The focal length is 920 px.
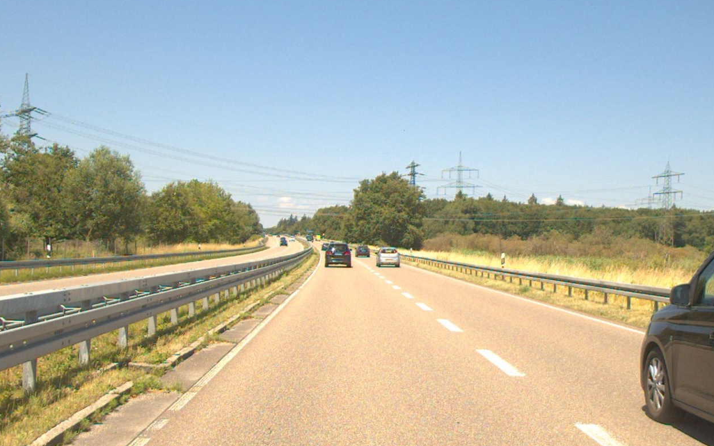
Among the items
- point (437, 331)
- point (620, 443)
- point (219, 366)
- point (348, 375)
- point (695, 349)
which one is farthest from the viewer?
point (437, 331)

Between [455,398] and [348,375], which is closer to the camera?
[455,398]

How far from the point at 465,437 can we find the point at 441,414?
0.99 metres

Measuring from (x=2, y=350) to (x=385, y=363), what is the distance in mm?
5420

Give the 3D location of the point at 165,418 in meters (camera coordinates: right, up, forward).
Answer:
(-1.67, -1.62, 8.04)

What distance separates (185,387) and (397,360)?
3.45 metres

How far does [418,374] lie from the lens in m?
10.8

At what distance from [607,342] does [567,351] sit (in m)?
1.72

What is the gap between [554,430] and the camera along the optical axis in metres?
7.62

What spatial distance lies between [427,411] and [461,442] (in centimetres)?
123

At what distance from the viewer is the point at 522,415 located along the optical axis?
830cm

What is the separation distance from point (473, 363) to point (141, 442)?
5971mm

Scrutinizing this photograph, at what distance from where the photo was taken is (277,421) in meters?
7.99

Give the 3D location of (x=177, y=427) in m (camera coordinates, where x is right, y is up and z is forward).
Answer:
(-1.48, -1.61, 7.58)

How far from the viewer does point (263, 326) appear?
17.1 meters

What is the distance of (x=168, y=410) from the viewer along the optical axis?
27.9 ft

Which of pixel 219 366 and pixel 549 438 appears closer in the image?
pixel 549 438

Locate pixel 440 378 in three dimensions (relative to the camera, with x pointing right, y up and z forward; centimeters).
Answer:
(96, -171, 1064)

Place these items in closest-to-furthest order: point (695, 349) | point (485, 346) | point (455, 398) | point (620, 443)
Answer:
1. point (620, 443)
2. point (695, 349)
3. point (455, 398)
4. point (485, 346)

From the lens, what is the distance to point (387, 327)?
17104mm

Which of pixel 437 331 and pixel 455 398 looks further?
pixel 437 331

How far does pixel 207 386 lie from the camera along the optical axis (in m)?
9.87

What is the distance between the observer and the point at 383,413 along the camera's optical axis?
8294 millimetres
